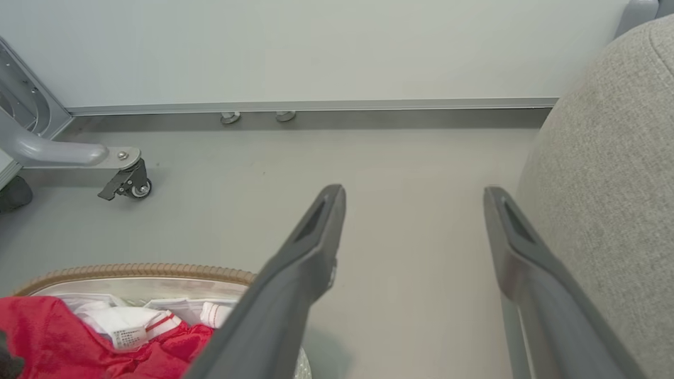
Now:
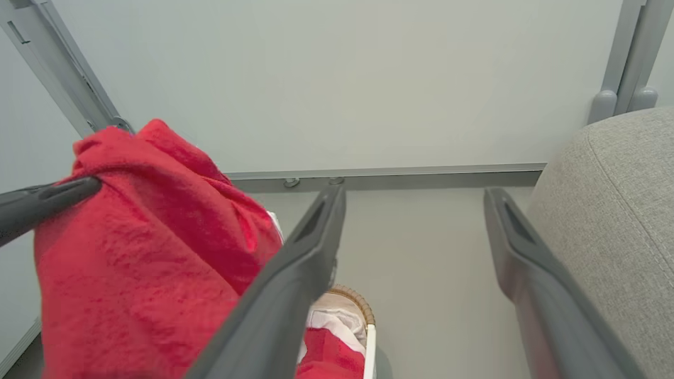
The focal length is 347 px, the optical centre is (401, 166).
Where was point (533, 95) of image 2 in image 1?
[542, 0]
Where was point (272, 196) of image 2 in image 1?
[207, 135]
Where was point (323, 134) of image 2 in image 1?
[257, 54]
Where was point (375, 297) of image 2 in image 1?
hidden
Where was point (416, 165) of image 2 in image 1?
[383, 98]
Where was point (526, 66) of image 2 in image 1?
out of view
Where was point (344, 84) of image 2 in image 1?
out of view
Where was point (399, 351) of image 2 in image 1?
[345, 340]
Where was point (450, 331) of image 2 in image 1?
[413, 314]
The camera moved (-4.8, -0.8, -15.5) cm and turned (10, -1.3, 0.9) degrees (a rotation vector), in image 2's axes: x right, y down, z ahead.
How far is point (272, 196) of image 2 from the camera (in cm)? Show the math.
Same point in image 1: (207, 135)
Lens distortion: small
Corrected for the turn = (207, 135) rotated by (-10, 1.3, -0.9) degrees = (217, 199)
Disparity in x = 217 - 272 = -55 px
Pixels from centre = 217 - 401 = -184 px
Depth = (focal length * move right - pixels from centre * move ahead) / disparity = (347 * (-4.8) - (-184) * (-15.5)) / (-55) = (-1665.6 - 2852) / (-55) = -4517.6 / (-55) = 82.1 cm
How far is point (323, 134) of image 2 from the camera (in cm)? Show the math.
Same point in image 1: (257, 54)
Lens distortion: small
Corrected for the turn = (257, 54) rotated by (-10, 1.3, -0.9) degrees = (270, 121)
Disparity in x = 270 - 323 = -53 px
Pixels from centre = 270 - 401 = -131 px
Depth = (focal length * move right - pixels from centre * move ahead) / disparity = (347 * (-4.8) - (-131) * (-15.5)) / (-53) = (-1665.6 - 2030.5) / (-53) = -3696.1 / (-53) = 69.7 cm
